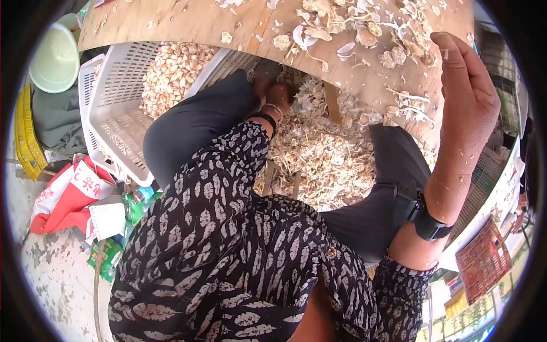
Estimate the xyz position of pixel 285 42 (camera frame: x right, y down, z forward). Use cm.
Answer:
(1.3, -14.7, 15.4)

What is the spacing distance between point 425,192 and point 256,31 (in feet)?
0.921

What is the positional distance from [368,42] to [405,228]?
25.0cm

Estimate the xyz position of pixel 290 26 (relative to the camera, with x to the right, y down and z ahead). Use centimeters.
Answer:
(1.9, -16.8, 14.5)

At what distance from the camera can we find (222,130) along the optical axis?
29.3 centimetres

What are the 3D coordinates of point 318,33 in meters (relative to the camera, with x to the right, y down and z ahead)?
(0.049, -0.154, 0.141)

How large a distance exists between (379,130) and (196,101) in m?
0.435

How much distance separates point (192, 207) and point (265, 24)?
0.212 metres

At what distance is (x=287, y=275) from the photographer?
139 millimetres

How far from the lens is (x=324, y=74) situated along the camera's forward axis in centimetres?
17.3

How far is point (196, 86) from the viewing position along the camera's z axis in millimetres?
283

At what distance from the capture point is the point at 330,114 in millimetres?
355

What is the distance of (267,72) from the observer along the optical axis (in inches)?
19.74

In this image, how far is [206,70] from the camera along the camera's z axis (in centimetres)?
27.2

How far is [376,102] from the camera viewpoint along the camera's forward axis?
0.178 m

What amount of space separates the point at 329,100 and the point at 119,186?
1120 millimetres

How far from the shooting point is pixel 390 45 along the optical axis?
0.432 feet
